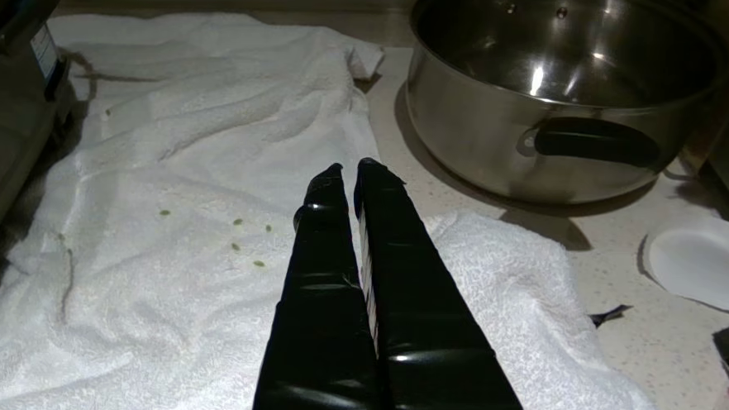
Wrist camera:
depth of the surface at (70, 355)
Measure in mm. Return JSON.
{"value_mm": 329}
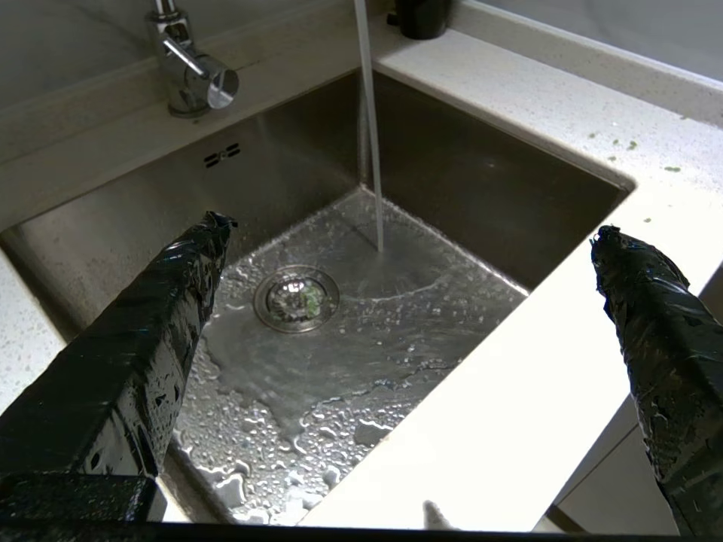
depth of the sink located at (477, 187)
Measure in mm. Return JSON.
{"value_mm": 660}
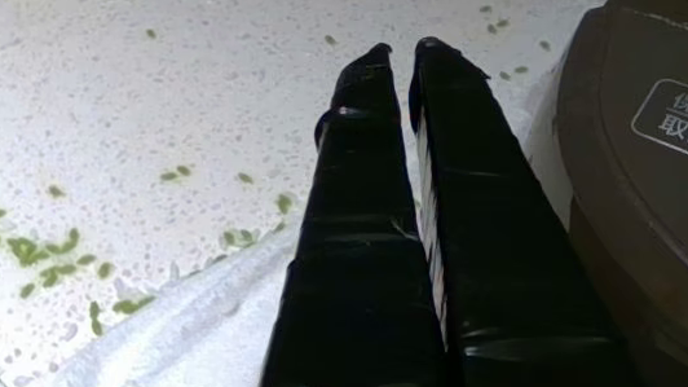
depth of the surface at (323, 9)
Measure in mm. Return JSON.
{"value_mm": 518}
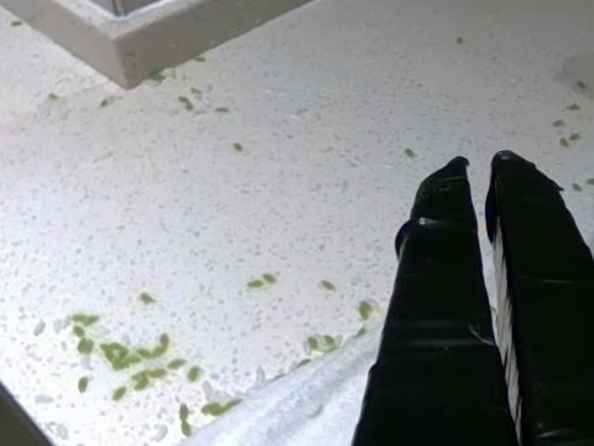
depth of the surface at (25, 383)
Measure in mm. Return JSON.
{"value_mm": 405}
